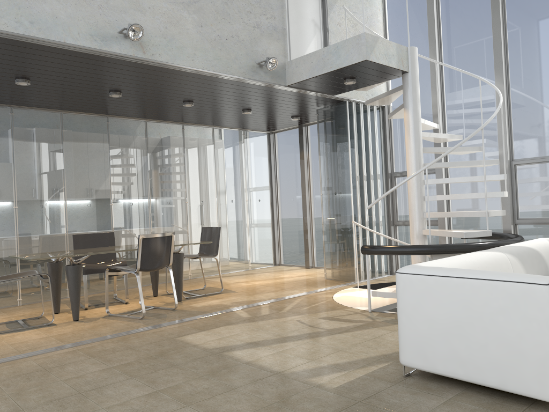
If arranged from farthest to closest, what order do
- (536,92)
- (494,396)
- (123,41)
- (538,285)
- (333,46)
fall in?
(536,92) → (333,46) → (123,41) → (494,396) → (538,285)

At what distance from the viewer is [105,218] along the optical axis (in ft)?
23.7

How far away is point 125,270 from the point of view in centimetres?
529

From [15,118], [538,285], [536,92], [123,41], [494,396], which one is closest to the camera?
[538,285]

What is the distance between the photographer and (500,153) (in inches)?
246

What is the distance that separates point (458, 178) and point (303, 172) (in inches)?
145

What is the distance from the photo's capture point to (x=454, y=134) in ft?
20.6

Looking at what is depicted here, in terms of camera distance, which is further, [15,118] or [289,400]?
[15,118]

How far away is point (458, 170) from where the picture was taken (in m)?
6.80

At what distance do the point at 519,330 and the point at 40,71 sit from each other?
16.3 ft

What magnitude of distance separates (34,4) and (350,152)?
4.50 metres

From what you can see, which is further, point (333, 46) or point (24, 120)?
point (24, 120)

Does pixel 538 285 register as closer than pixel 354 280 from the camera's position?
Yes

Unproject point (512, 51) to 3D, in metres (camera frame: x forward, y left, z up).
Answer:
(6.20, -3.10, 2.01)

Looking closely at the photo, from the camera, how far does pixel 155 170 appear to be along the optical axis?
25.8ft

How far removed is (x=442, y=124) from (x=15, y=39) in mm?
5460

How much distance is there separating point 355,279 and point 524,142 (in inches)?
114

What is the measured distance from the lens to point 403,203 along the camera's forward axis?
747cm

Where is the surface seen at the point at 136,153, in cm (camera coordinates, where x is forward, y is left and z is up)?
(763, 222, 84)

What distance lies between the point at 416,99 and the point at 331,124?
5.68ft

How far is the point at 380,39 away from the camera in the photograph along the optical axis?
5349 millimetres

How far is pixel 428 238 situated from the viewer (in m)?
7.17

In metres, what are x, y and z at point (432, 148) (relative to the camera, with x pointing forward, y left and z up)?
(5.87, -1.95, 0.71)
